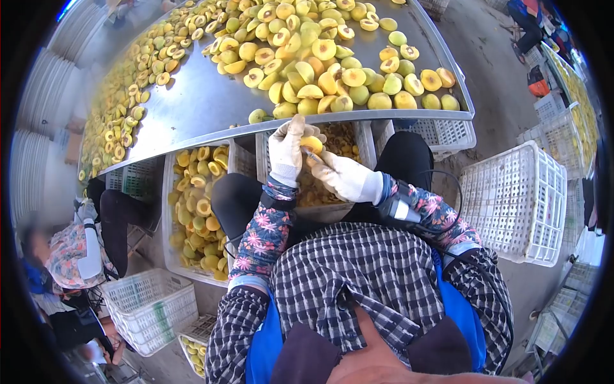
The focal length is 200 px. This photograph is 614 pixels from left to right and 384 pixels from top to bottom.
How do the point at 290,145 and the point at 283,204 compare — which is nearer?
the point at 290,145

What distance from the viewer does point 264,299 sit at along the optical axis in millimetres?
252

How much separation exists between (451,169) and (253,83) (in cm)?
87.5

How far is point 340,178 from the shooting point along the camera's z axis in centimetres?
31.1

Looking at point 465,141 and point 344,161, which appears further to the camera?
point 465,141

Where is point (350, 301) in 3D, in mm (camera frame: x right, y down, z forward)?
(48, 140, 203)

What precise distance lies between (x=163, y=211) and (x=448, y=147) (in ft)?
3.630

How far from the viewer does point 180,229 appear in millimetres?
695

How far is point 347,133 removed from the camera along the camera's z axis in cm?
79.7

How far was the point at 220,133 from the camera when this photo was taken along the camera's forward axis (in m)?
0.440

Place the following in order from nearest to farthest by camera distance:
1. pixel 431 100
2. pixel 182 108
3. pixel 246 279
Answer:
1. pixel 246 279
2. pixel 431 100
3. pixel 182 108

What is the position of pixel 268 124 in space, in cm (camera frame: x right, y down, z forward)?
(-9.4, -13.6, 42.9)

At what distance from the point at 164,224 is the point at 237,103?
1.900 feet

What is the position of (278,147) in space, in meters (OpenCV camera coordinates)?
(-0.053, -0.062, 0.320)

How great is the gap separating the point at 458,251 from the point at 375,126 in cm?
43.0

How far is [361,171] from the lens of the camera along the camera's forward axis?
31.7 centimetres

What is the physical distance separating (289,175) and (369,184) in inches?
5.20

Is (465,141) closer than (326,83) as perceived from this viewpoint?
No

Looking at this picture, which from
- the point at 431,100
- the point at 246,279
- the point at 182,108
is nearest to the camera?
the point at 246,279

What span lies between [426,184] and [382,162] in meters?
0.125

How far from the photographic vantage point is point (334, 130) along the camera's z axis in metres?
0.796

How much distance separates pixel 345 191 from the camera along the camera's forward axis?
1.027 ft

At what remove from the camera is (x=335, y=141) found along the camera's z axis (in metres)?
0.755
